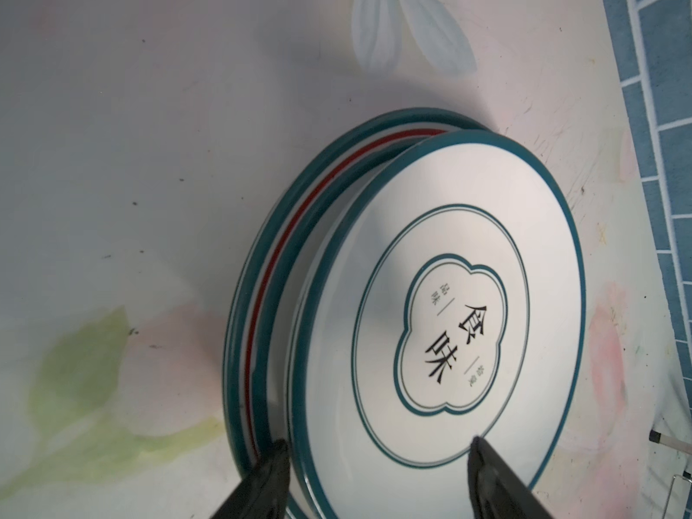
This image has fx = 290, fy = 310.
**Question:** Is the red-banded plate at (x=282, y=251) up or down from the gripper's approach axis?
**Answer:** Shift up.

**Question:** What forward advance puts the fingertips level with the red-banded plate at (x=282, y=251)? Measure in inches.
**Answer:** Roughly 1.2 inches ahead of the tips.

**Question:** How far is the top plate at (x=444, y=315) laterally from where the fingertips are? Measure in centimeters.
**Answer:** 3.4 centimeters to the right, approximately.

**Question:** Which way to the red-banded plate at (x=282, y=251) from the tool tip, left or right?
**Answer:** Should be left.

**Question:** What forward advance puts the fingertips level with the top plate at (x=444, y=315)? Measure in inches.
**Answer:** That'd be 2.4 inches.

